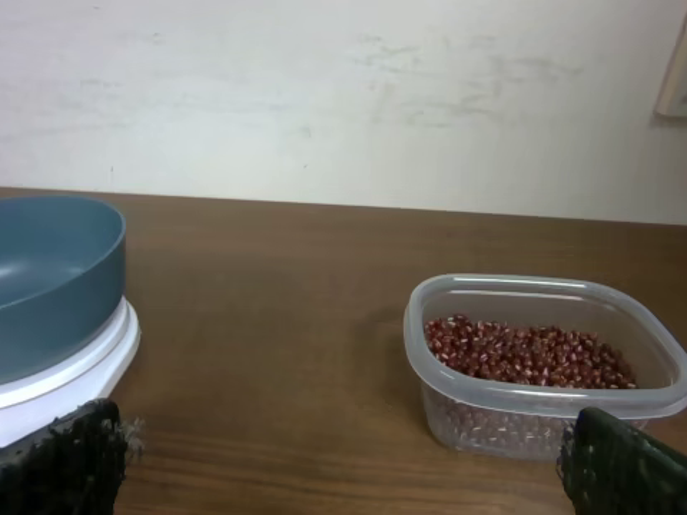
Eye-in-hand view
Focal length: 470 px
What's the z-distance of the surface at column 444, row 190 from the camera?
About 614 mm.
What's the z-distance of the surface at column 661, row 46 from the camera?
About 509 mm.
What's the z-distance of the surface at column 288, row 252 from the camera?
About 513 mm.
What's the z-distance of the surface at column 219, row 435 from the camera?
About 299 mm.
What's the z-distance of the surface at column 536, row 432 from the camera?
About 262 mm.
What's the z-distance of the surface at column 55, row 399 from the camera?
About 290 mm.
